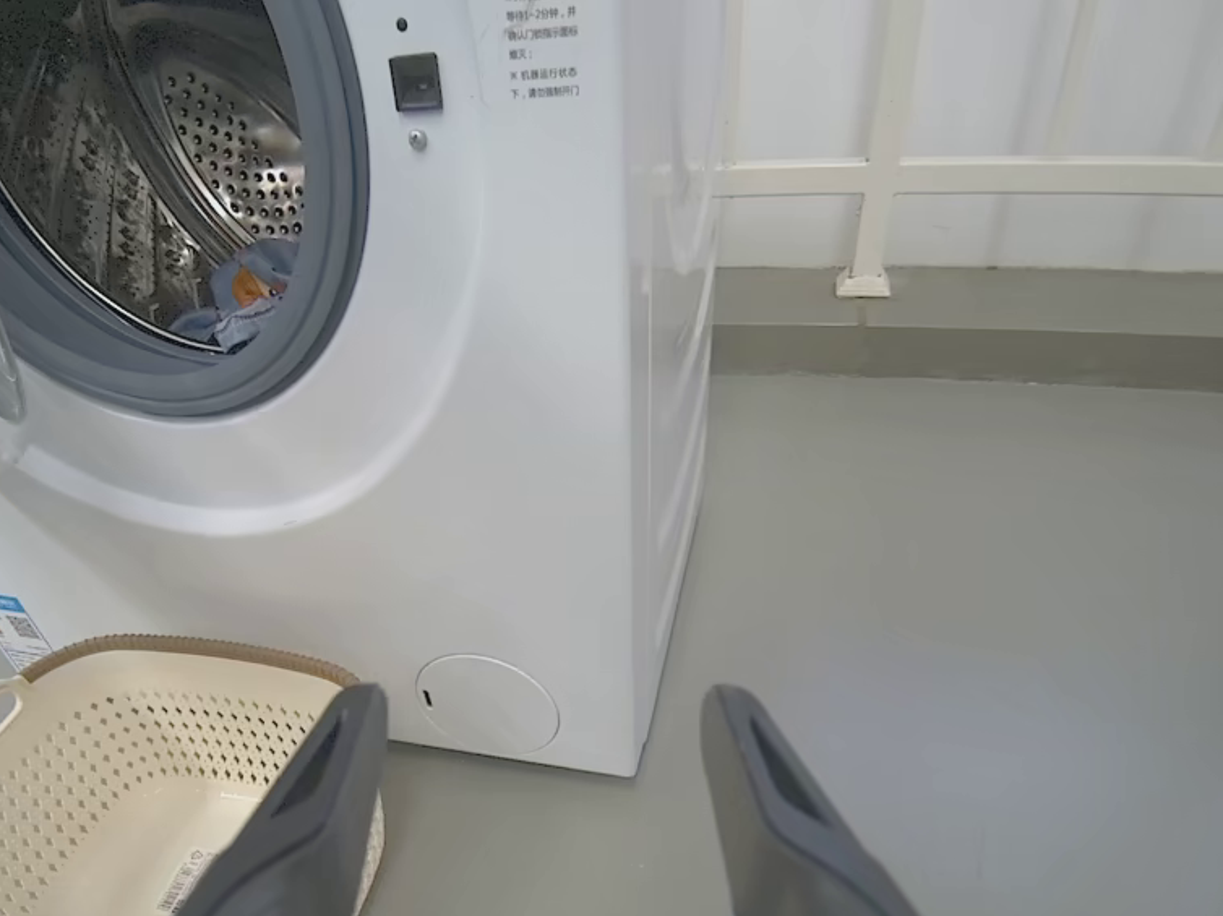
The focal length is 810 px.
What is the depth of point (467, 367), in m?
0.394
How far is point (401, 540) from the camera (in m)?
0.478
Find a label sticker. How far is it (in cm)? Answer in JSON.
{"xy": [2, 615], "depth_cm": 65.7}
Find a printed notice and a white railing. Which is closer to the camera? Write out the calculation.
Printed notice: at (542, 47), depth ≈ 30.0 cm
White railing: at (881, 177), depth ≈ 100.7 cm
Compare the depths: 30.0 < 100.7
Closer: printed notice
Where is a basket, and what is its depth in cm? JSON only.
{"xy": [59, 842], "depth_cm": 57.3}
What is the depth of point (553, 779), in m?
0.599
